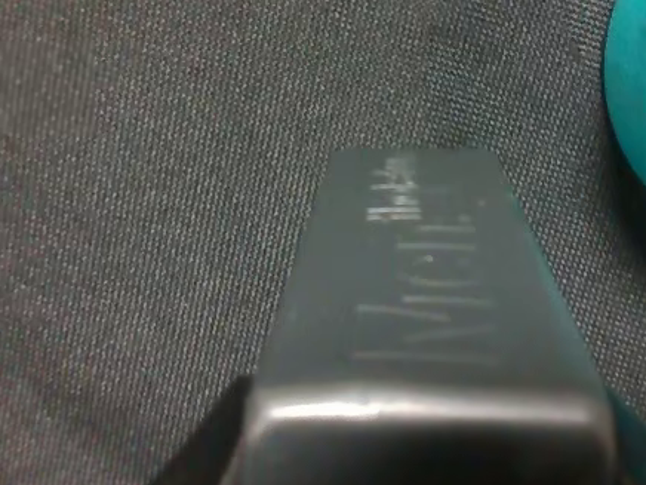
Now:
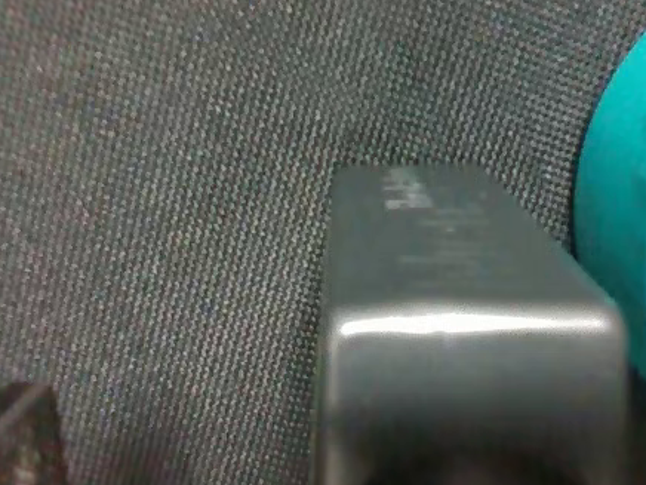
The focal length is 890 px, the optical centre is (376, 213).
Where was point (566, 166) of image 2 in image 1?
[597, 46]
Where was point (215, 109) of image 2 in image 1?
[335, 13]
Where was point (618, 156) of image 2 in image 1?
[631, 18]
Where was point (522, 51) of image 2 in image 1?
out of view
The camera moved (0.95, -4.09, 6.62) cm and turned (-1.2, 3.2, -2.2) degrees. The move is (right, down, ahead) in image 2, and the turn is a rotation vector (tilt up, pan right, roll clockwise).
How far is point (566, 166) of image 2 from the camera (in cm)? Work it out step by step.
Match in image 1: (597, 46)
Lens distortion: small
Corrected for the turn = (597, 46) rotated by (1.2, -3.2, 2.2) degrees = (552, 36)
Disparity in y = 36 - 166 = -130 px
Pixels from centre = 36 - 213 = -177 px
Depth = (focal length × move down - pixels from centre × move ahead) / disparity = (890 × (-4.09) - (-177) × 6.62) / (-130) = (-3640.1 - (-1171.74)) / (-130) = -2468.36 / (-130) = 19.0 cm
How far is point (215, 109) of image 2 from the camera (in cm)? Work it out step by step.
Match in image 1: (335, 13)
Lens distortion: small
Corrected for the turn = (335, 13) rotated by (1.2, -3.2, 2.2) degrees = (293, -10)
Disparity in y = -10 - 109 = -119 px
Pixels from centre = -10 - 213 = -223 px
Depth = (focal length × move down - pixels from centre × move ahead) / disparity = (890 × (-4.09) - (-223) × 6.62) / (-119) = (-3640.1 - (-1476.26)) / (-119) = -2163.84 / (-119) = 18.2 cm
